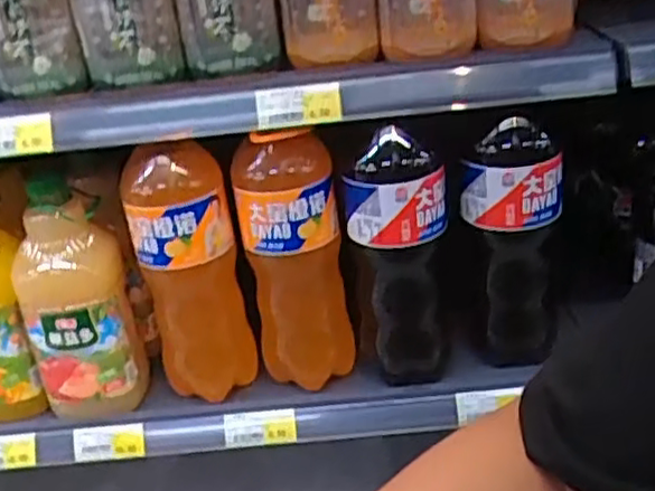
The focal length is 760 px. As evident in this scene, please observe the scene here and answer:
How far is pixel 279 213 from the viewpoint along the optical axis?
30.62 inches

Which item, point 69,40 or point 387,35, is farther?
point 69,40

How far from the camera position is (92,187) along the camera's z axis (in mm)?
856

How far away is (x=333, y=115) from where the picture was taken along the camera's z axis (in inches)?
28.76

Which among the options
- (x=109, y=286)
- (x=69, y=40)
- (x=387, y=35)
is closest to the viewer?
(x=387, y=35)

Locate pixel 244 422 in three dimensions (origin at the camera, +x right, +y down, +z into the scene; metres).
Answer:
(-0.098, 0.209, 0.894)

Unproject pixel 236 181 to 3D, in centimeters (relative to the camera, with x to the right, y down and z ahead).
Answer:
(-9.6, -6.8, 80.5)

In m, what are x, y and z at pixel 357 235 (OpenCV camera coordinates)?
(0.032, -0.011, 0.789)

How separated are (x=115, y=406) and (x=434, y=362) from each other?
382 mm

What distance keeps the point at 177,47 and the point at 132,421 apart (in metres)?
0.44

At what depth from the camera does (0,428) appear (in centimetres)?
91.8

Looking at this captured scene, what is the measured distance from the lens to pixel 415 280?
2.629 ft

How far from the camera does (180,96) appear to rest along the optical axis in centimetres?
73.9

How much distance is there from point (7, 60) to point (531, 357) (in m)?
0.68

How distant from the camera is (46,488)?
1013 mm

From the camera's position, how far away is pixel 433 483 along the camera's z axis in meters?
0.31

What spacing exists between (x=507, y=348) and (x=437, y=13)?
41.4cm

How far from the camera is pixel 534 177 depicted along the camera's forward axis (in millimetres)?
757

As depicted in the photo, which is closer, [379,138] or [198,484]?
[379,138]

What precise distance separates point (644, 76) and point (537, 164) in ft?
0.43

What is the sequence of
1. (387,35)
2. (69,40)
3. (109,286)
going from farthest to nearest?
1. (109,286)
2. (69,40)
3. (387,35)

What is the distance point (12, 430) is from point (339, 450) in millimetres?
394

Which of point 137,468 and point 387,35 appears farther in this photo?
point 137,468
